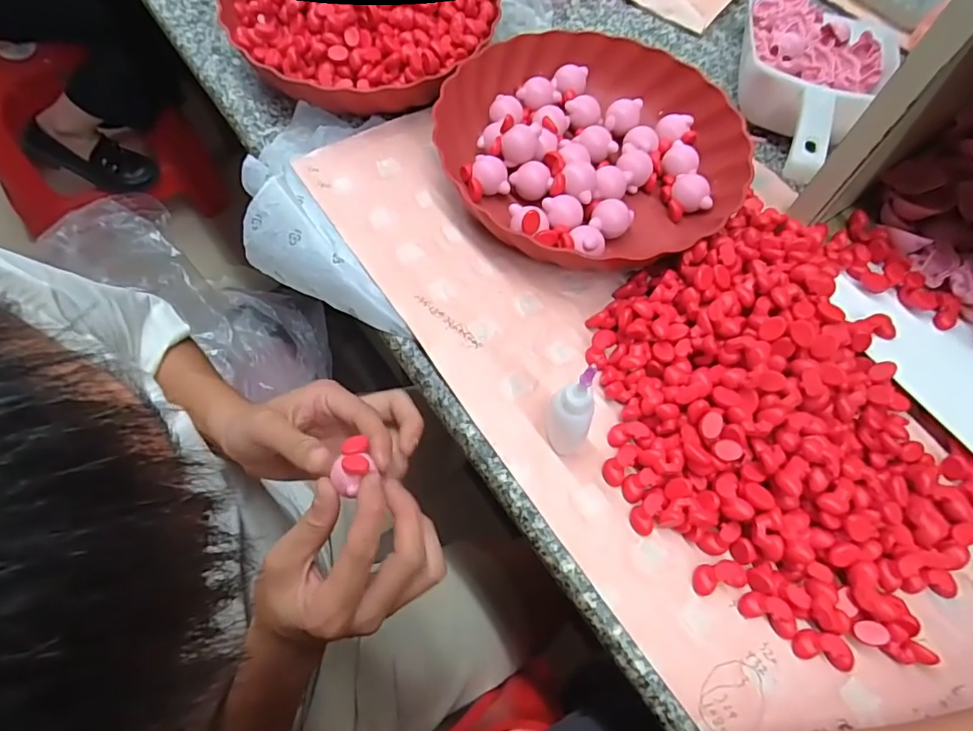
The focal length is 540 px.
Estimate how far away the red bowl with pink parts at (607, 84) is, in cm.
44.5
